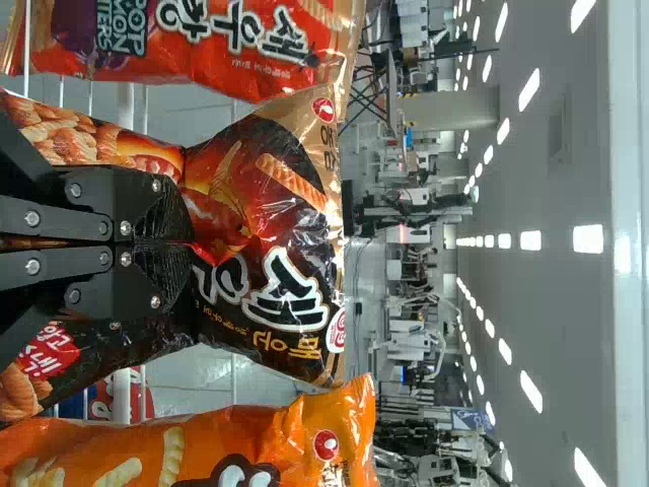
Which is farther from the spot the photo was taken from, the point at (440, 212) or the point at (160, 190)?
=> point at (440, 212)
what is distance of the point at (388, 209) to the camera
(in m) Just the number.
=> 4.210
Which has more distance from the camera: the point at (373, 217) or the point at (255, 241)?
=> point at (373, 217)
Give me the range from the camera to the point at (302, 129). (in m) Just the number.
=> 0.202
